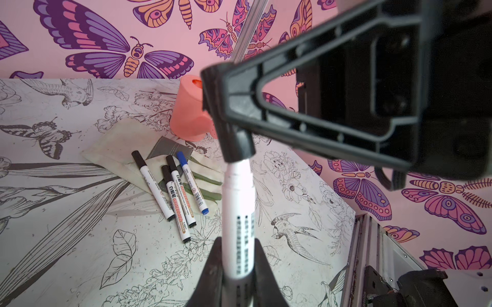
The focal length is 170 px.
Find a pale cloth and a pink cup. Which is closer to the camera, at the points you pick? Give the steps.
Pale cloth: pixel (111, 151), depth: about 31.6 cm
Pink cup: pixel (189, 111), depth: about 38.0 cm
Comparison: 31.6 < 38.0
Answer: pale cloth
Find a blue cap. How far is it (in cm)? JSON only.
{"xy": [182, 158], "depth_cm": 36.6}
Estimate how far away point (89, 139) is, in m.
0.32
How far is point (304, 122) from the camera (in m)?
0.07
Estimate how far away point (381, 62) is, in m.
0.07
